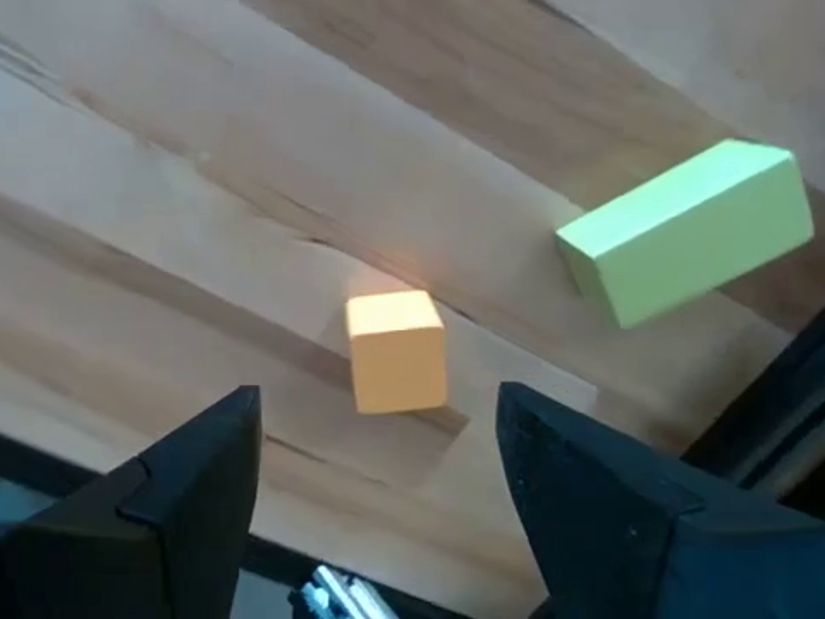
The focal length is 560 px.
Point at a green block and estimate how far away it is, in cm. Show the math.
Location: (686, 232)
Edge pixels: (662, 174), (718, 285)
Size in the image = √((718 - 662)² + (285 - 174)²) = 124 px
Real size ≈ 3.9 cm
Depth = focal length · real size / size in the image = 560 · 3.9 / 124 = 17.6 cm
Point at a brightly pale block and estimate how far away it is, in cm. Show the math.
Location: (396, 325)
Edge pixels: (392, 294), (404, 409)
Size in the image = √((404 - 392)² + (409 - 294)²) = 116 px
Real size ≈ 3.9 cm
Depth = focal length · real size / size in the image = 560 · 3.9 / 116 = 18.8 cm
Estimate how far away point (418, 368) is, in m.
0.176
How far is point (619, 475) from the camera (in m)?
0.068
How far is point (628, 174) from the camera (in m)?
0.184
